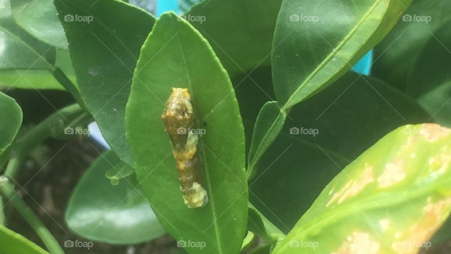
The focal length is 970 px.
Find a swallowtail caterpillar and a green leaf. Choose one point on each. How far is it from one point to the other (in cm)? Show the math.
Swallowtail caterpillar: pixel (185, 146), depth ≈ 26.1 cm
Green leaf: pixel (215, 145), depth ≈ 26.2 cm
Offset in the image plane ≈ 0.8 cm
Depth offset = 26.2 - 26.1 = 0.1 cm
Distance = √(offset in the image plane² + depth offset²) = √(0.8² + 0.1²) = 0.8 cm
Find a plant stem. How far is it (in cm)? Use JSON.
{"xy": [31, 220], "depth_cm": 33.1}
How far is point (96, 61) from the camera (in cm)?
28.4
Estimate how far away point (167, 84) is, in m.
0.257
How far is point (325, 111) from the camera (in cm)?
33.0
